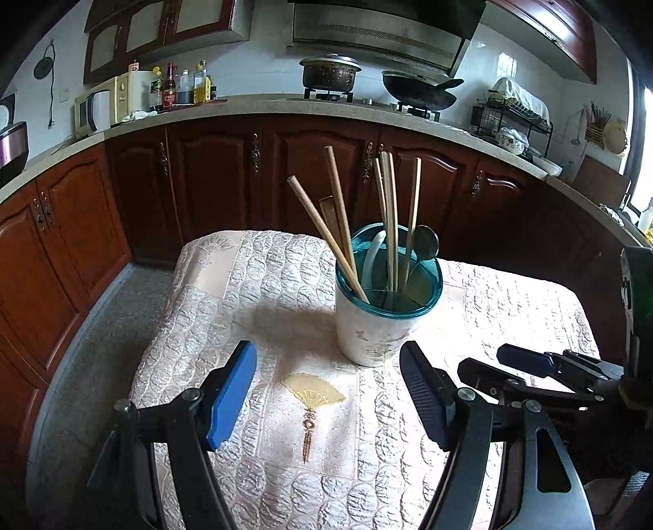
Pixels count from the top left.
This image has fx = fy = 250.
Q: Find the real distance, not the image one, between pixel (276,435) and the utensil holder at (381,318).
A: approximately 6.4 inches
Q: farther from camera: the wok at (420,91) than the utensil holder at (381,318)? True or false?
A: true
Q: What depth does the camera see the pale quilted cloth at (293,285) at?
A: approximately 14.8 inches
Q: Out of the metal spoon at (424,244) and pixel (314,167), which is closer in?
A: the metal spoon at (424,244)
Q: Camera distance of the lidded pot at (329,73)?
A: approximately 28.3 inches
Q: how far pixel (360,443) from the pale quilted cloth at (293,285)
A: approximately 9.4 inches
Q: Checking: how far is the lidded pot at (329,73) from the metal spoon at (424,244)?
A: approximately 34.5 inches
